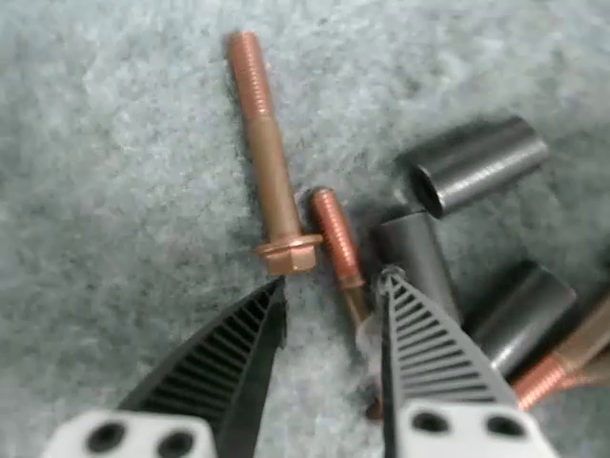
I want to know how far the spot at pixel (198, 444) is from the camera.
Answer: The camera is 69 millimeters from the spot at pixel (198, 444).
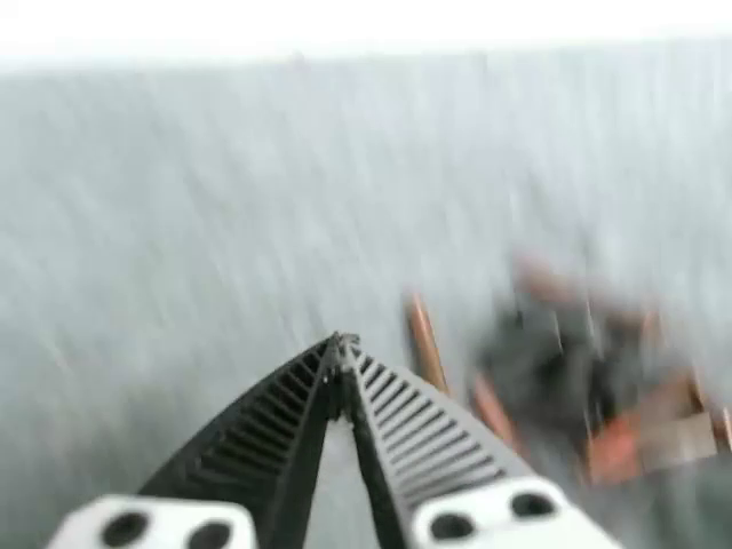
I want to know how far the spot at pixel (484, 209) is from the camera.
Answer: The camera is 310 millimeters from the spot at pixel (484, 209).
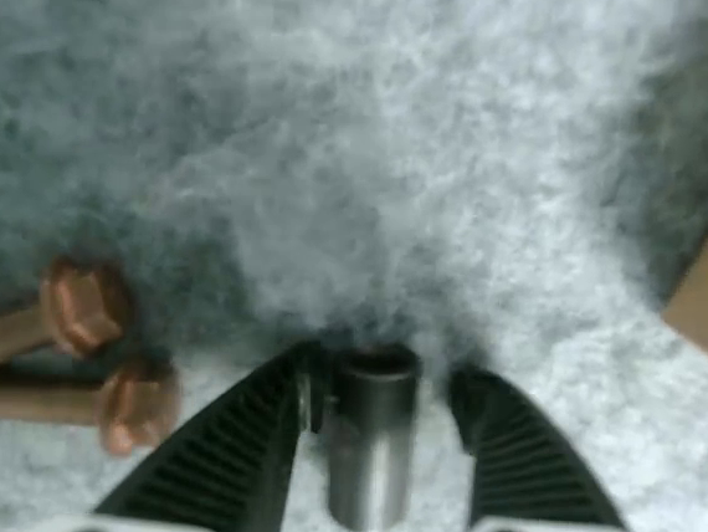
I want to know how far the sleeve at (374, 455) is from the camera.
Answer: The camera is 108 millimeters from the sleeve at (374, 455).
